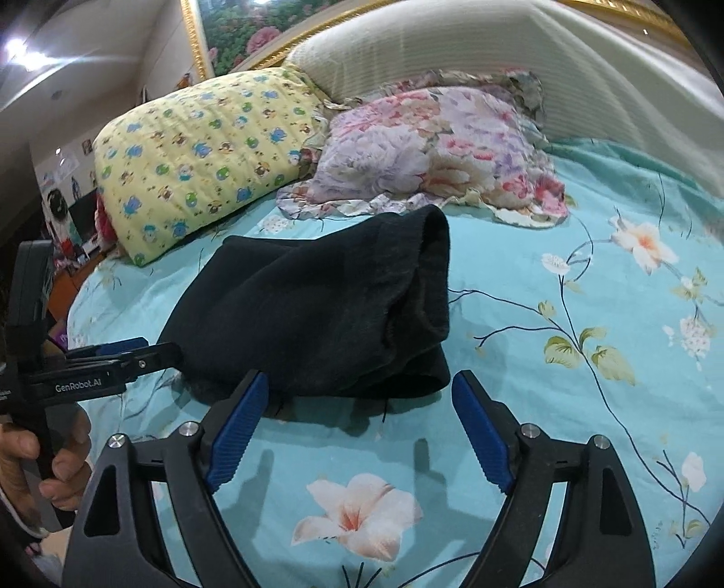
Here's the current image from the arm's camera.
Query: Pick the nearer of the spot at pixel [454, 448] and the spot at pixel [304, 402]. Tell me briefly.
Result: The spot at pixel [454, 448], by the look of it.
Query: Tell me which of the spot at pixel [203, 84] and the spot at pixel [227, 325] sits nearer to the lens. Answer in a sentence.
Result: The closer one is the spot at pixel [227, 325].
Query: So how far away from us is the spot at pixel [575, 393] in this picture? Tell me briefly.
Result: Looks like 5.4 inches.
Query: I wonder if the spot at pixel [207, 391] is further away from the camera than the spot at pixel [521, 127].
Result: nope
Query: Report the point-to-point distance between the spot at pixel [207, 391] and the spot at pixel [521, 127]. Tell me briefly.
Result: Around 21.2 inches.
